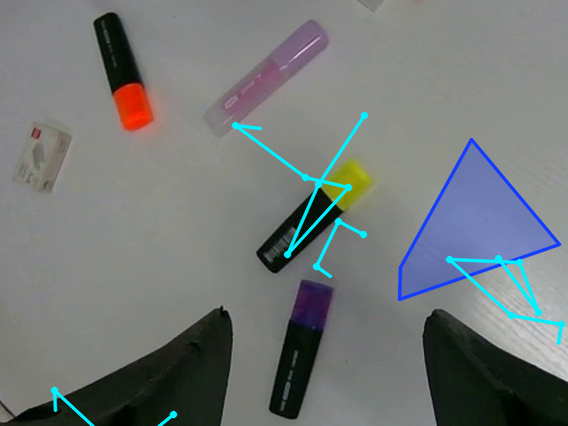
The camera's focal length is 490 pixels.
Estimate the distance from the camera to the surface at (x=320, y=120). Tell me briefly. 15.4 inches from the camera.
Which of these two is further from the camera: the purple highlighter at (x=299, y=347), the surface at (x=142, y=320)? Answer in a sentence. The surface at (x=142, y=320) is deeper.
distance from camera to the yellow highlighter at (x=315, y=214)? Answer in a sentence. It's 14.6 inches away.
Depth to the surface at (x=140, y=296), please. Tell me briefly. Roughly 16.7 inches.
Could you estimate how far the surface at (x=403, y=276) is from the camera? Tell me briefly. About 14.0 inches.
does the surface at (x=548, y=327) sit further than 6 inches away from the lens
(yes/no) yes
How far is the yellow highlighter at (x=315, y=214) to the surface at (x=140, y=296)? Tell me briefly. ~6.7 inches
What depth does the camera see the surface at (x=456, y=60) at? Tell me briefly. 14.3 inches from the camera.
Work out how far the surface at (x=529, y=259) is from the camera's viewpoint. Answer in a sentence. The depth is 13.0 inches.
